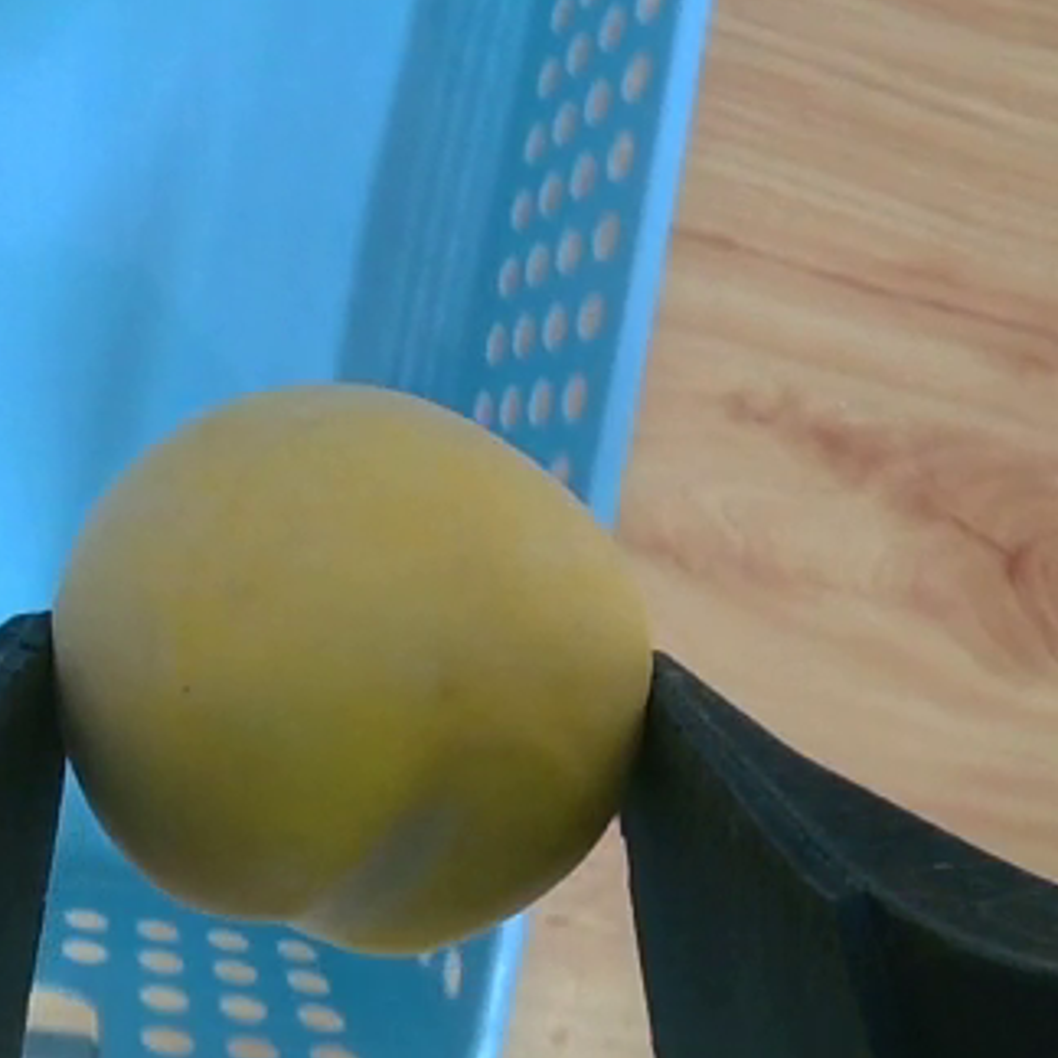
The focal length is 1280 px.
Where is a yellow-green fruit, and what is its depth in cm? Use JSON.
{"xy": [357, 644], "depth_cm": 11.0}
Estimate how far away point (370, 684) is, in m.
0.110
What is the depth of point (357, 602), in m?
0.111
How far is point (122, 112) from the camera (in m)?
0.283
